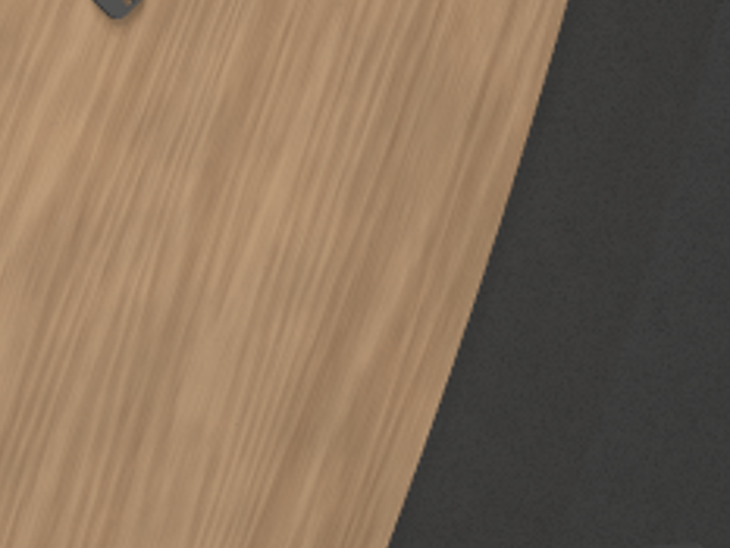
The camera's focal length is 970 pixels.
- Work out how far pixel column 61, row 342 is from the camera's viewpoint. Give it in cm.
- Looks like 37.5 centimeters.
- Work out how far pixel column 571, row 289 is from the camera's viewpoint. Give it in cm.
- Looks like 164.8 centimeters.
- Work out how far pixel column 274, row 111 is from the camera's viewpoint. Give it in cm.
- Looks like 40.9 centimeters.
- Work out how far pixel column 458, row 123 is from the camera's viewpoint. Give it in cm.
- Looks like 45.6 centimeters.
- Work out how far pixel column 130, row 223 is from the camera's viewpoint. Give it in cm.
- Looks like 38.4 centimeters.
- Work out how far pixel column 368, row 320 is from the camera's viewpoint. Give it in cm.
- Looks like 44.4 centimeters.
